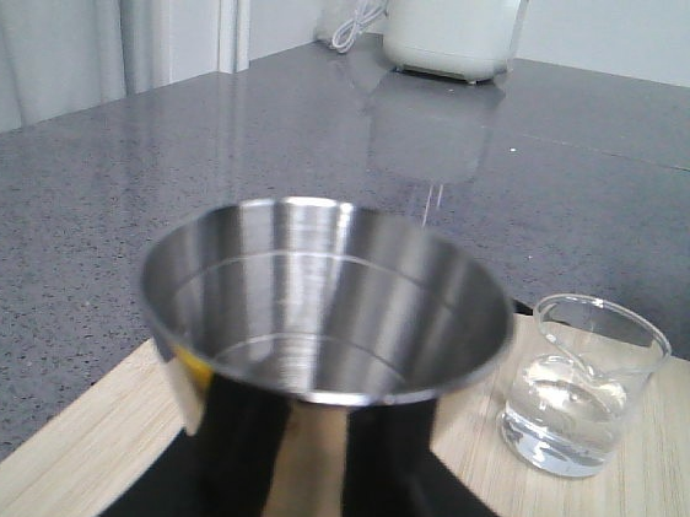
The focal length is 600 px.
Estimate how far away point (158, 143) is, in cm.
60.1
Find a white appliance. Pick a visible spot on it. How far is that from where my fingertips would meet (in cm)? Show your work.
Where the fingertips would meet: at (295, 442), depth ≈ 11.6 cm
White appliance: at (464, 39), depth ≈ 92.4 cm
Ahead = object depth - fingertip depth = 92.4 - 11.6 = 80.8 cm
Right of the fingertips ≈ 25.3 cm
Down from the fingertips ≈ -38.2 cm
Straight-line distance = √(ahead² + right² + down²) = √(80.8² + 25.3² + (-38.2)²) = 92.9 cm
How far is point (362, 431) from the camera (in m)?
0.061
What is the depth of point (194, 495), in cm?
7.9
